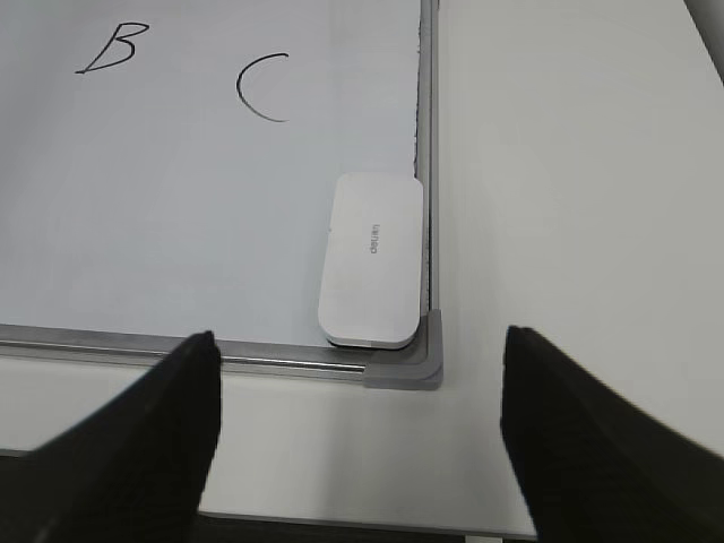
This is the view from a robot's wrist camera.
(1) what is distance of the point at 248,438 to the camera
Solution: Its depth is about 31.4 centimetres.
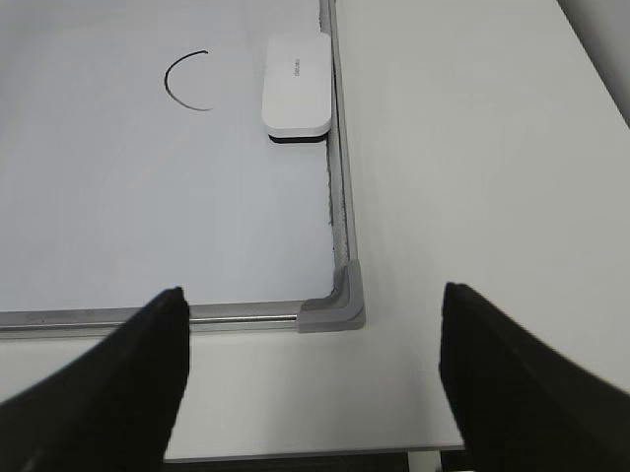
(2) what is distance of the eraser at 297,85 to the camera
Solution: Its depth is about 44.7 centimetres.
